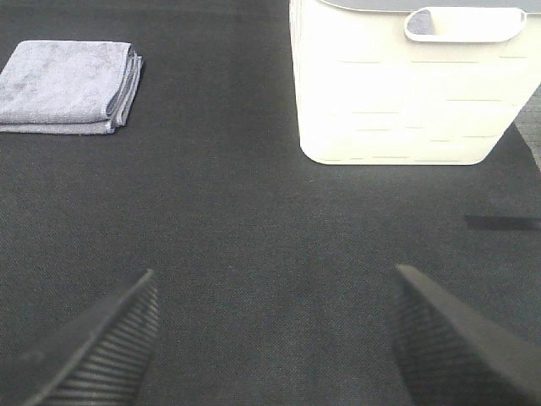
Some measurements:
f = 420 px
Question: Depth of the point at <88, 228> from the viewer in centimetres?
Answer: About 40.7 cm.

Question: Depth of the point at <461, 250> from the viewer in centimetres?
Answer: About 39.6 cm.

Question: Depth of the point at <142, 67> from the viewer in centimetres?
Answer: About 57.0 cm.

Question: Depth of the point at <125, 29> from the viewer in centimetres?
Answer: About 62.5 cm.

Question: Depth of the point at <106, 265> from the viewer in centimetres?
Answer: About 38.3 cm.

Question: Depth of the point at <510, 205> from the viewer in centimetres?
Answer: About 43.0 cm.

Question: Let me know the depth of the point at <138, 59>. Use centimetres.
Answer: Close to 57.0 cm.

